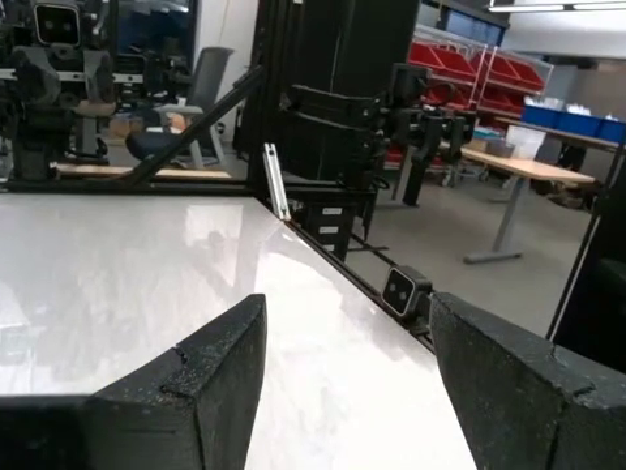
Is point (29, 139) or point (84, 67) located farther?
point (29, 139)

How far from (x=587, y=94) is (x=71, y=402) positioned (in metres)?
5.200

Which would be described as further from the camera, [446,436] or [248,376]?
[446,436]

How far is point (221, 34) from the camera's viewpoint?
388.8 cm

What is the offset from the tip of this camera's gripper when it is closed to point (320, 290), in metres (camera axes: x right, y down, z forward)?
(-0.001, 0.047, 0.402)

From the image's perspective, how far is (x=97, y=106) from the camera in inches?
20.34

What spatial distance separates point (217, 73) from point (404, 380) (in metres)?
2.260

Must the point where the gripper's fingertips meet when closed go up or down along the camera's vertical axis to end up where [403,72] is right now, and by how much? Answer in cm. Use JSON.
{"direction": "up", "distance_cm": 28.2}

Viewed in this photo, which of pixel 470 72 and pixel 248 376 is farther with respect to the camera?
pixel 470 72

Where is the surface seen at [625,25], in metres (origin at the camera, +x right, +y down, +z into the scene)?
(2.917, -1.956, 3.938)

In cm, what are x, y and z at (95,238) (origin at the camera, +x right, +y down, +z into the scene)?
(-27.3, 0.4, 52.5)

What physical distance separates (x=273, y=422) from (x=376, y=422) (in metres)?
0.081

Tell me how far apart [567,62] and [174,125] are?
402.0 centimetres

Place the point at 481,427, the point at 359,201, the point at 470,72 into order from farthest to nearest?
the point at 470,72
the point at 359,201
the point at 481,427

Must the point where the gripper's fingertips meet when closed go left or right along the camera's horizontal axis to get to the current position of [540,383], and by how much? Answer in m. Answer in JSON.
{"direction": "right", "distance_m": 0.025}

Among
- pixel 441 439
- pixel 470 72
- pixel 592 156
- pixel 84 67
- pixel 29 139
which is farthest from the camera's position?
pixel 470 72

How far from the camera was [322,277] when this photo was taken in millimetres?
543

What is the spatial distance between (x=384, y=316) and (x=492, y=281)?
100.38 inches

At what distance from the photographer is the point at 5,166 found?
2.110 ft

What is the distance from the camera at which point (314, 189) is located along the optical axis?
862 millimetres

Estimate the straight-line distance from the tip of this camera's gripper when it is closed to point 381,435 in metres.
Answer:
0.246

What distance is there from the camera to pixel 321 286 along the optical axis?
1.705 feet

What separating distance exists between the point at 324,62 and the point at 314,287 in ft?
10.444

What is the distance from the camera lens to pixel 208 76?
2.293m

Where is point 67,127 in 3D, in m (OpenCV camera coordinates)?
(-0.365, -0.159, 0.620)

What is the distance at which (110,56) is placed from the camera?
50.9 centimetres

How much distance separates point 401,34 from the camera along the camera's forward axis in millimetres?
2669
